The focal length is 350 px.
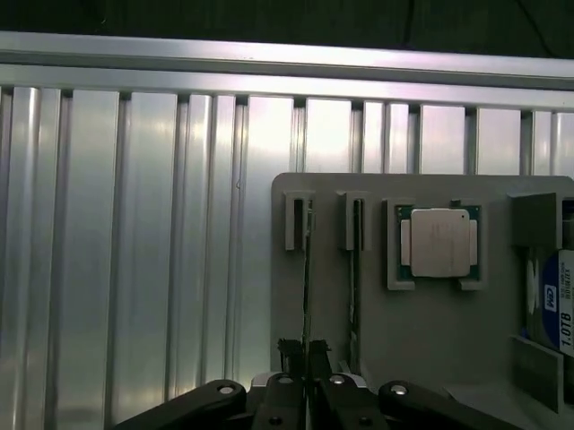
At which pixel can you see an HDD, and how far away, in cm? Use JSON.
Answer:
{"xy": [560, 309], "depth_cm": 20.2}

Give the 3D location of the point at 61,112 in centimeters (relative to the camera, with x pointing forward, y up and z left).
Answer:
(23.9, 7.3, 15.4)

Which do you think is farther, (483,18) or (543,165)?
(483,18)

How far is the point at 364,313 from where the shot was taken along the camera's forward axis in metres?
0.23

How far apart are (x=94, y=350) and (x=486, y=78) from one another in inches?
12.90

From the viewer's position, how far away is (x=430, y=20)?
1097 mm

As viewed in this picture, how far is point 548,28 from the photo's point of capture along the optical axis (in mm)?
1110

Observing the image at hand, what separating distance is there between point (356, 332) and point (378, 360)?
0.03 metres

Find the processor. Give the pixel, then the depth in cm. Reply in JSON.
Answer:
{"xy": [439, 243], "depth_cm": 22.0}

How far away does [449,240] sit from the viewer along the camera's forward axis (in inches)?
8.66

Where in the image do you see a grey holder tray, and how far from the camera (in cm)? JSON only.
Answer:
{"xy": [422, 349], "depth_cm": 23.2}

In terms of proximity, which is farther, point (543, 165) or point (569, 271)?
point (543, 165)

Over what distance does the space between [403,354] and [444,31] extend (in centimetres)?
117.6

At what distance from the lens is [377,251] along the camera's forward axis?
0.23 m

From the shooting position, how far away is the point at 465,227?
220 mm

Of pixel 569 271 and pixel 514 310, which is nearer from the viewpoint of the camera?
pixel 569 271

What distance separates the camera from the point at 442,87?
243mm

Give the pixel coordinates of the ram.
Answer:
[307, 286]

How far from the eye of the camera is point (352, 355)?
22.5 cm

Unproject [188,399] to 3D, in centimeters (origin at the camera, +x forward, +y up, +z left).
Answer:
(9.3, -4.8, 2.6)

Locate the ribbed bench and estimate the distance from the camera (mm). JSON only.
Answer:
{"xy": [134, 252], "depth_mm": 236}

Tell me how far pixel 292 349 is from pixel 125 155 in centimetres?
17.7
